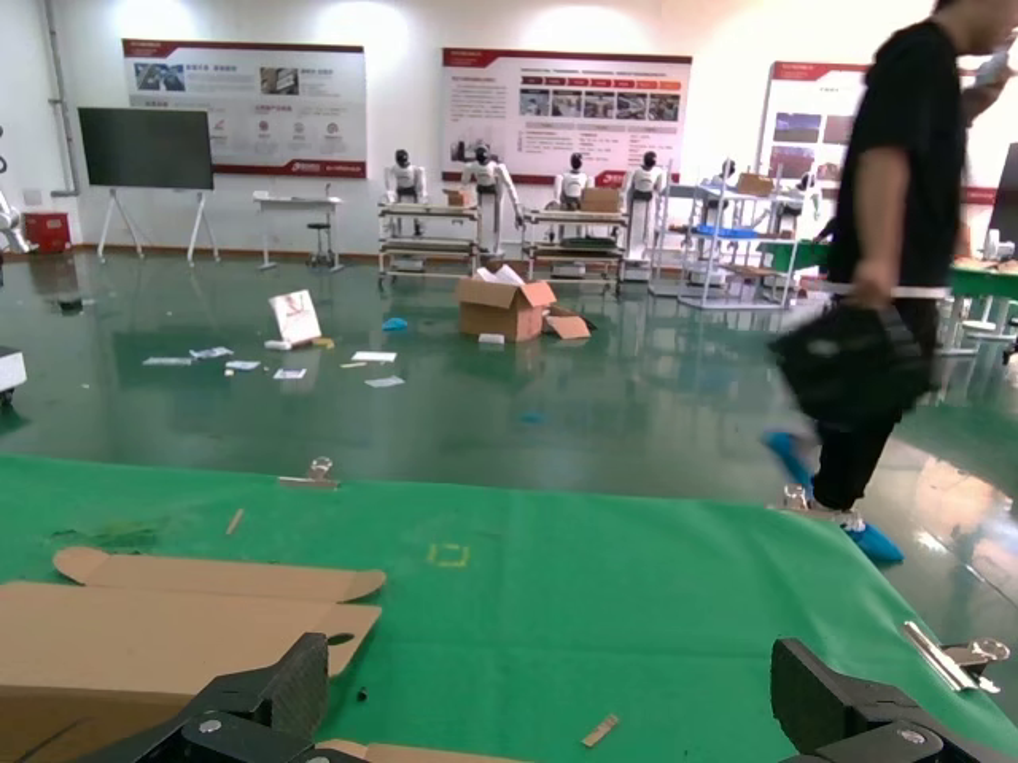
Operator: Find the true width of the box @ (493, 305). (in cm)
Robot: Probably around 35.3 cm.
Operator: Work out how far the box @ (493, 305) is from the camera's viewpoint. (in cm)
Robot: Estimated at 429.1 cm.
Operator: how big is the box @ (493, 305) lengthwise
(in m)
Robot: around 0.586 m
